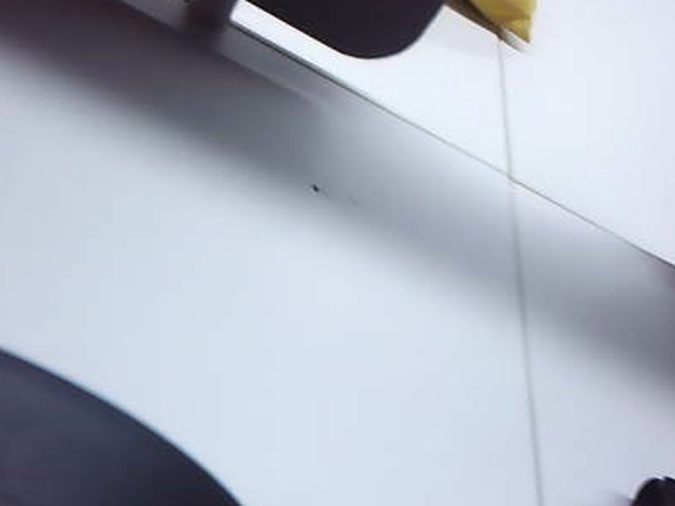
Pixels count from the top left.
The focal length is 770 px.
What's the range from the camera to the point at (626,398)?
38.7 centimetres.
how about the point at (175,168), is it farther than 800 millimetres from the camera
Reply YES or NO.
NO.
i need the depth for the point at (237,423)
26.5 centimetres.
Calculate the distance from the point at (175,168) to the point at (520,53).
37.1 centimetres.
